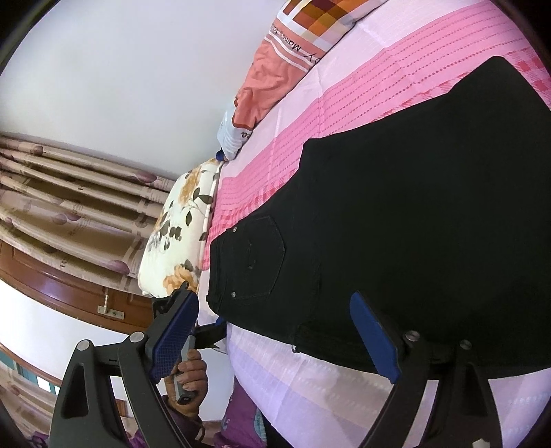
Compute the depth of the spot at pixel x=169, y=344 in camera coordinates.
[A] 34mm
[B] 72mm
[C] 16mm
[B]
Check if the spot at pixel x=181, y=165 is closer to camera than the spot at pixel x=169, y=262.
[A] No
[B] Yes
[A]
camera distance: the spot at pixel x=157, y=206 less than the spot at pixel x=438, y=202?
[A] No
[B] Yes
[A]
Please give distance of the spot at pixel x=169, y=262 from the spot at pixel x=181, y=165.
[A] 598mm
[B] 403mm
[A]
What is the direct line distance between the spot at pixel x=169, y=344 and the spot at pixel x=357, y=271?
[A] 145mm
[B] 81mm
[A]
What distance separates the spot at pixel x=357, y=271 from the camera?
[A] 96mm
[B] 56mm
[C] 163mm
[C]
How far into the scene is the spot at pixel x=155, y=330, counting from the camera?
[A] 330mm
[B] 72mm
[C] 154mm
[B]
